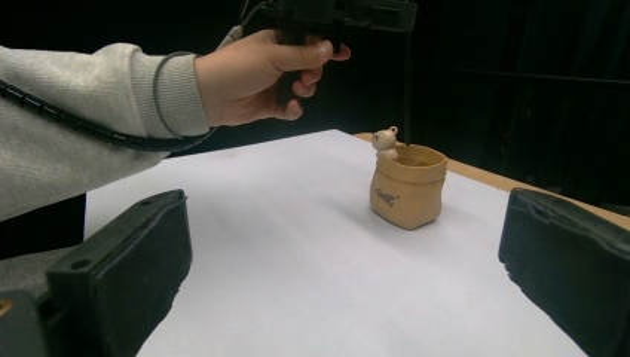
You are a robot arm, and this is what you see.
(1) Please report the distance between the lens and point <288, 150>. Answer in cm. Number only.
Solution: 62.2
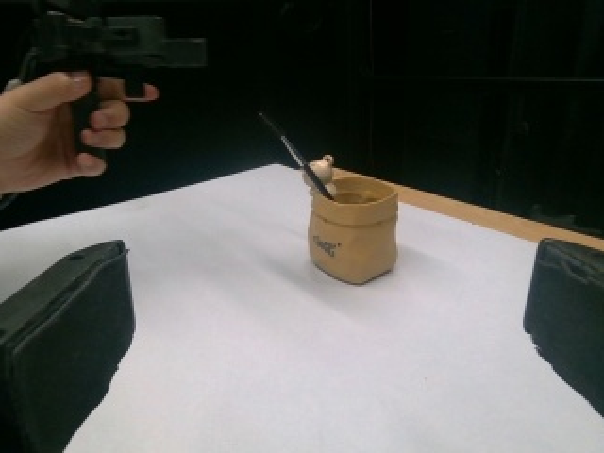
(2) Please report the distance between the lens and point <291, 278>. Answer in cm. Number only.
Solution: 38.2
